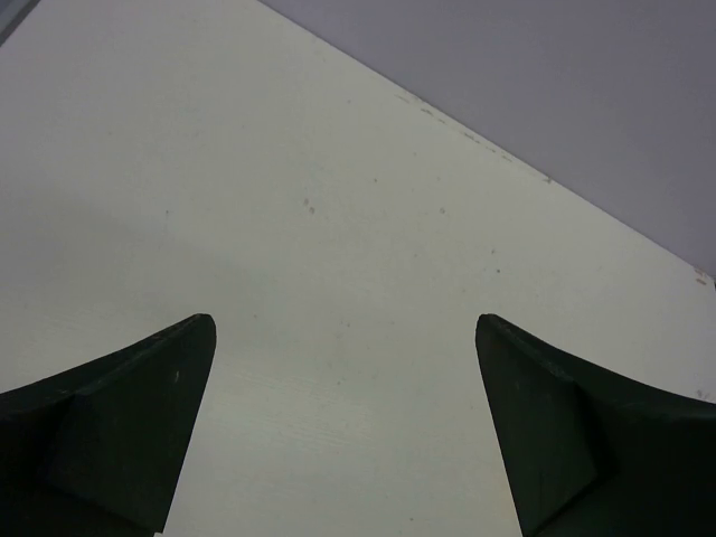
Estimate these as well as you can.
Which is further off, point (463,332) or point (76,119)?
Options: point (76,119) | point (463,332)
point (463,332)
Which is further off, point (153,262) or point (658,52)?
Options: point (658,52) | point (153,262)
point (658,52)
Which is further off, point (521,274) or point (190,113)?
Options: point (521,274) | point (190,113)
point (521,274)
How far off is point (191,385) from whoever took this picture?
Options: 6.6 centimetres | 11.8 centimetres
11.8 centimetres
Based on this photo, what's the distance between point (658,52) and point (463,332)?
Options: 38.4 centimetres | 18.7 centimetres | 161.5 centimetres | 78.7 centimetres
38.4 centimetres
